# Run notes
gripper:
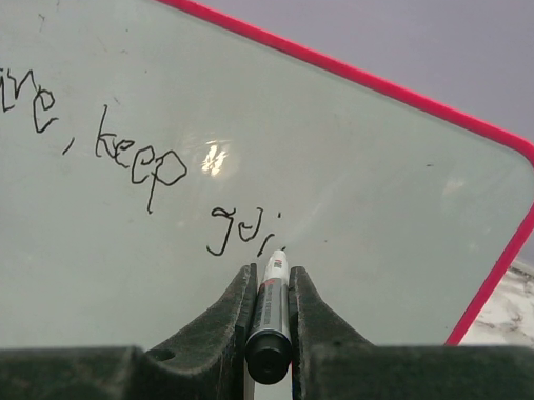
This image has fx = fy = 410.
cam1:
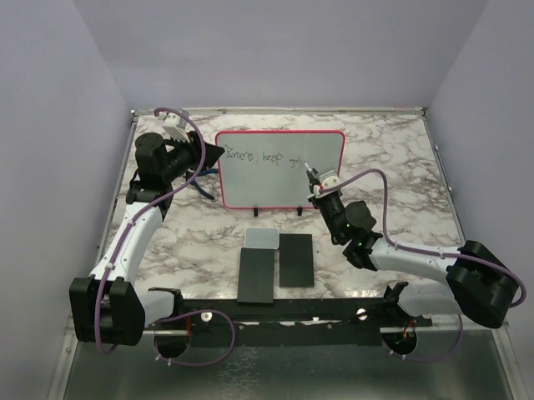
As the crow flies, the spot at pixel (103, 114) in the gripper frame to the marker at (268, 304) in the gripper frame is 16.3 centimeters.
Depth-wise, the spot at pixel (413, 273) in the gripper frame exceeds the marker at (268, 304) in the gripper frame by 8.9 centimeters.
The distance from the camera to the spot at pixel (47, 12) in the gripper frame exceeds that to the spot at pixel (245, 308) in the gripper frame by 11.7 centimeters.
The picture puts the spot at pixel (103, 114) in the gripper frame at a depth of 22.7 centimeters.
